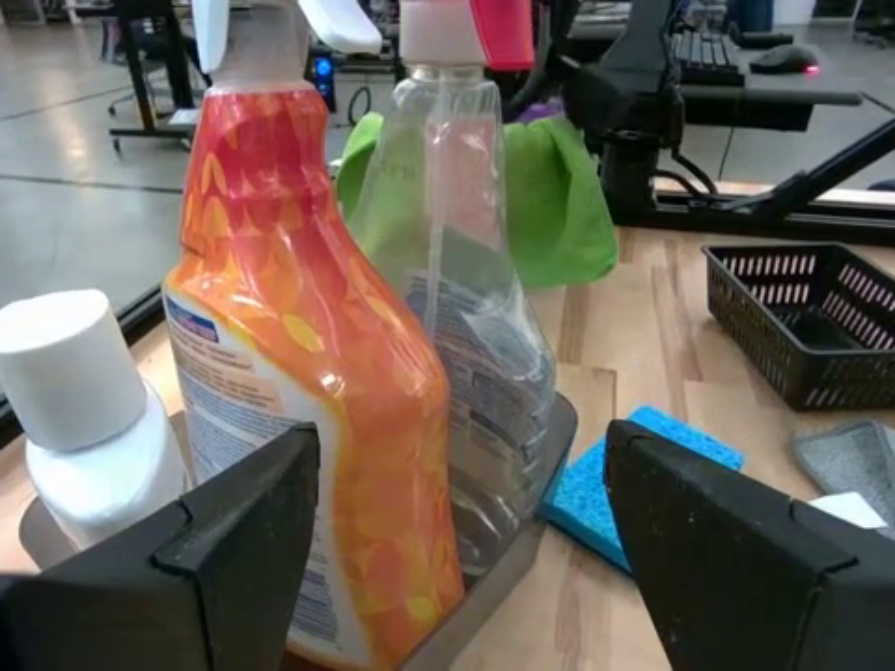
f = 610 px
For the TCP to aim directly at the pink-trigger spray bottle located at (427, 222), the required in-plane correction is 0.4 cm to the left and 2.1 cm up.
The remaining forward travel before the fingers are even with the white bottle located at (109, 474) is 2.0 cm.
Seen from the wrist camera, the orange-and-white spray bottle located at (302, 347) is offset from the fingertips by 4.3 cm to the left.
For the fingertips to be even with the orange-and-white spray bottle located at (302, 347), the arm must advance 7.5 cm.
